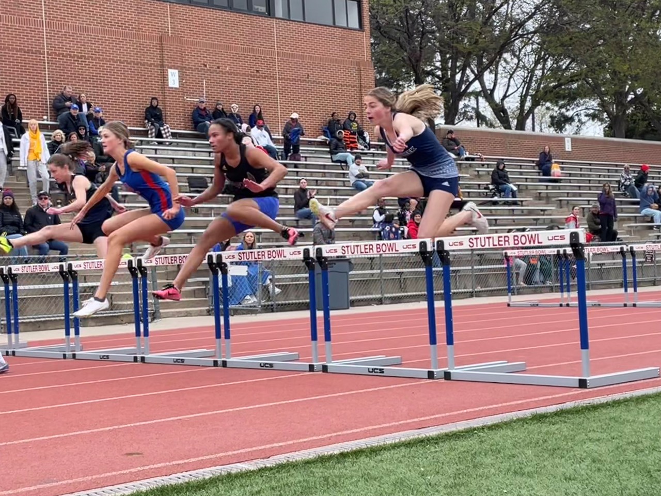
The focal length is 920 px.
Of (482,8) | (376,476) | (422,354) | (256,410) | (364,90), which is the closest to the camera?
(376,476)

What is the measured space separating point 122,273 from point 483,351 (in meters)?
8.47

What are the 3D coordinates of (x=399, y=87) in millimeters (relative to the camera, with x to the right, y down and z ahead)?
(3300, -7618, 43562)

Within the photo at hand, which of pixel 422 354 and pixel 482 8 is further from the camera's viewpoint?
pixel 482 8

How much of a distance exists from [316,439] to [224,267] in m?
4.15

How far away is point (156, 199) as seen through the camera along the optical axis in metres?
8.33

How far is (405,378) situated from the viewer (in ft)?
25.3

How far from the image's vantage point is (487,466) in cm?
428

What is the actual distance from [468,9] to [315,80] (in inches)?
534

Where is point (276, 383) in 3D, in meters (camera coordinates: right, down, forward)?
(-0.46, 1.15, 7.79)

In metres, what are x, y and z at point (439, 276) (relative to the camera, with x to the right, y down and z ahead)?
(2.40, 0.62, 20.19)

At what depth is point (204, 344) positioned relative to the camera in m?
12.2

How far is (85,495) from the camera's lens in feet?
13.3

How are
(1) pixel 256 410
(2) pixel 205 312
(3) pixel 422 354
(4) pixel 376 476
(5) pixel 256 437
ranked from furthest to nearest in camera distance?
1. (2) pixel 205 312
2. (3) pixel 422 354
3. (1) pixel 256 410
4. (5) pixel 256 437
5. (4) pixel 376 476

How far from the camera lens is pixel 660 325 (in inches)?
470

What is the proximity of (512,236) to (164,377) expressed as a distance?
360 cm

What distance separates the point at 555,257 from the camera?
71.4 ft

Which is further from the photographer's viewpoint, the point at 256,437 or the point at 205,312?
the point at 205,312

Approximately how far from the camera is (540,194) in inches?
1109

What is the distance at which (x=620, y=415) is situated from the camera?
5371mm

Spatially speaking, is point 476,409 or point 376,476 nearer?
point 376,476

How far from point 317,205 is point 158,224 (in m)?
1.51

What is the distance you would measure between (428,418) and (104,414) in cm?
232
